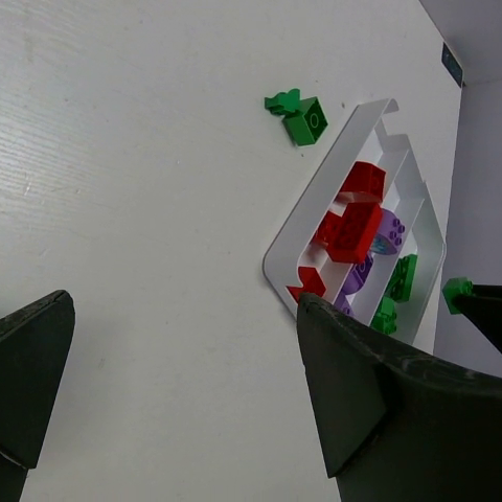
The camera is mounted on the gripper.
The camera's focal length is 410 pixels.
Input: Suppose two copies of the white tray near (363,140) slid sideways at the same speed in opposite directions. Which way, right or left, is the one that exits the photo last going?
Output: left
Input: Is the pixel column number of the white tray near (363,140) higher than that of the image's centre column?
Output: yes
